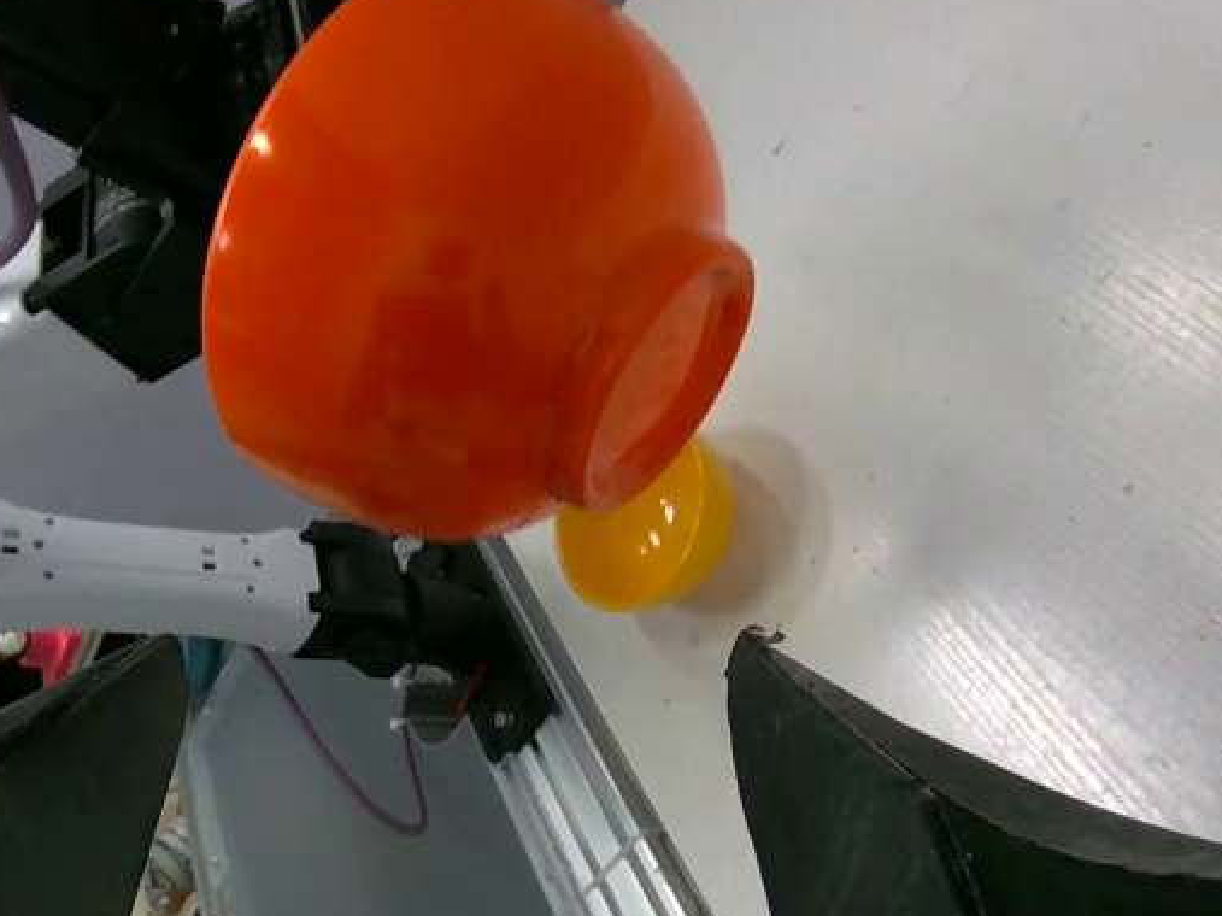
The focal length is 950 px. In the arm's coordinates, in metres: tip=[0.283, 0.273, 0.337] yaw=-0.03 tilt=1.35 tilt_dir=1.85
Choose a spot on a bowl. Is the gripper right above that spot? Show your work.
Bowl: at (480, 280)
Where the gripper would land: (1203, 764)
Offset right in the picture ~ 0.023 m, ignoring height (the point only appears left of the landing spot because of the viewpoint)
Offset up in the picture ~ 0.053 m
Picture right, in the arm's axes = (cos(yaw), sin(yaw)) = (cos(-0.03), sin(-0.03)) = (1.000, -0.030)
Picture up, in the arm's axes = (-sin(yaw), cos(yaw)) = (0.030, 1.000)
Move = offset right * picture right + offset up * picture up = 0.023 * (1.000, -0.030) + 0.053 * (0.030, 1.000) = (0.025, 0.052) m
Target = tip + move = (0.283, 0.273) + (0.025, 0.052) = (0.308, 0.325) m
Length of the move = sqrt(0.025**2 + 0.052**2) = 0.058 m
Lined up (within 0.02 m)? 0.058 >= 0.02, so no
